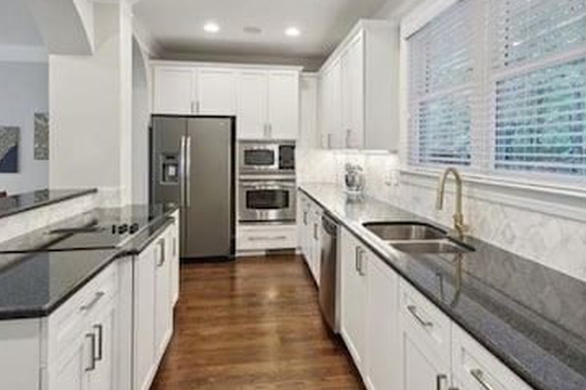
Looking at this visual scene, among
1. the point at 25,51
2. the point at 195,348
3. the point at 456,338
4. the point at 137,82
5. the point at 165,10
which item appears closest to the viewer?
the point at 456,338

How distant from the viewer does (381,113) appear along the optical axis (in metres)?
3.40

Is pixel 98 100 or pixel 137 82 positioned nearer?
pixel 98 100

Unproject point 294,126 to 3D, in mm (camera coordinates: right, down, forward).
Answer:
(28, -906, 5231)

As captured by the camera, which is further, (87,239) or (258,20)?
(258,20)

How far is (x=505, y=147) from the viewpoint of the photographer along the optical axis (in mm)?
1998

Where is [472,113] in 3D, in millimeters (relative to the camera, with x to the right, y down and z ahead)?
(1014, -469, 2250)

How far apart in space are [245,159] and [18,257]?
3475mm

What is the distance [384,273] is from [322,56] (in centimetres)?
440

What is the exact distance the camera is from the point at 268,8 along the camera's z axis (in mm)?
3743

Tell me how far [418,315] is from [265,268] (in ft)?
11.2

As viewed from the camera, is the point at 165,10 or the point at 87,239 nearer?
the point at 87,239

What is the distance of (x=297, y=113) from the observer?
17.2 feet

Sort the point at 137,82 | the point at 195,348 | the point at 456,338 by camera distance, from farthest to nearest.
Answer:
the point at 137,82
the point at 195,348
the point at 456,338

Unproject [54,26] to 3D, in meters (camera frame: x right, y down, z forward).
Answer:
(-1.72, -1.23, 2.95)

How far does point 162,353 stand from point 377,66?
2638 millimetres

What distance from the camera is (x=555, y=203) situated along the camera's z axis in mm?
1587

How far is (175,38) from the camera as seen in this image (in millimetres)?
4797

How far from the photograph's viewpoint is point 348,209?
3317mm

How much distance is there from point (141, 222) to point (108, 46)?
154cm

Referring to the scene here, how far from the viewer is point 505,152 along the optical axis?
78.6 inches

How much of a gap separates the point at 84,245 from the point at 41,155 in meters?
5.22

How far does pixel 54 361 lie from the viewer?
1.35m
